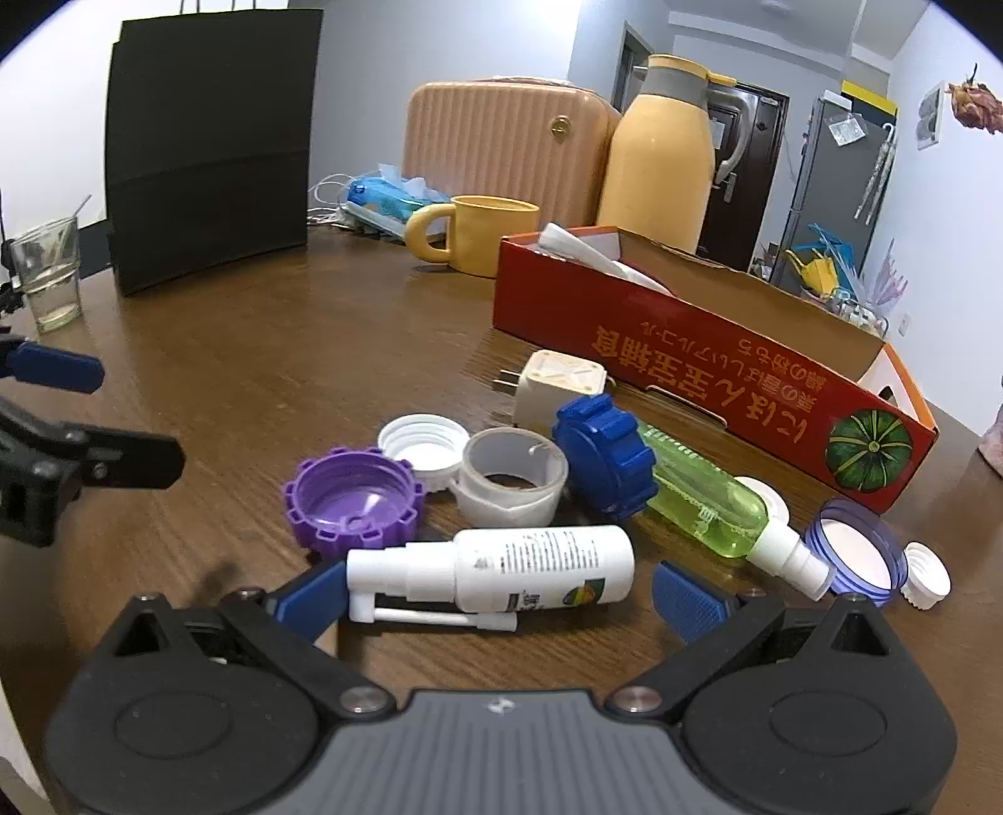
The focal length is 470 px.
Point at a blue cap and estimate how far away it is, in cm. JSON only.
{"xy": [605, 455], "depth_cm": 17.2}
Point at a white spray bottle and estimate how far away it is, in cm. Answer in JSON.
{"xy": [521, 574], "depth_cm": 13.0}
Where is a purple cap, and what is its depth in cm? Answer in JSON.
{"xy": [355, 502], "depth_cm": 17.8}
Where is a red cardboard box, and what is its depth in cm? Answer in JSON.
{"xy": [709, 370], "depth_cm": 26.7}
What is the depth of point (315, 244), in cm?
52.3
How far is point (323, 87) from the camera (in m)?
2.807
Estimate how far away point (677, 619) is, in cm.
11.4
